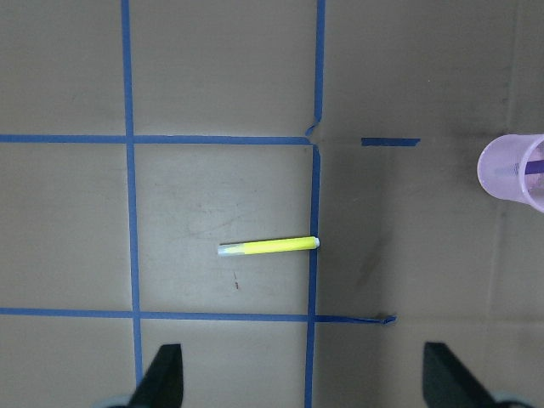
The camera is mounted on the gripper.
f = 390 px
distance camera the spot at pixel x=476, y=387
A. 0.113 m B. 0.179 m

A

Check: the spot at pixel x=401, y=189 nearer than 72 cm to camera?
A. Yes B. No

A

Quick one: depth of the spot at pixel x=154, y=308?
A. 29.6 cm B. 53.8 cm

B

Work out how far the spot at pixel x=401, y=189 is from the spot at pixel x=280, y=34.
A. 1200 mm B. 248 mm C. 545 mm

B

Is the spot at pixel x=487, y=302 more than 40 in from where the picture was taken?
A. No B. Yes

A

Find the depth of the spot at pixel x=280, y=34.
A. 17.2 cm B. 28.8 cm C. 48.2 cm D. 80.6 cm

C

